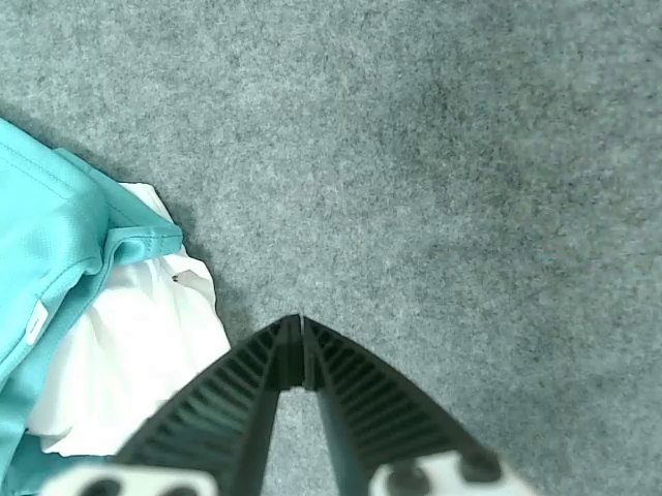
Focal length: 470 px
distance the white shirt @ (133, 362) to the teal shirt @ (52, 238) = 2.6in.
distance the point at (626, 58) to the point at (96, 203) = 10.5in.
distance the point at (157, 319) to the point at (354, 364) = 5.6in.
distance the point at (71, 287) to the point at (138, 353) = 1.7in.
viewer distance to the white shirt @ (133, 362) = 8.7in.
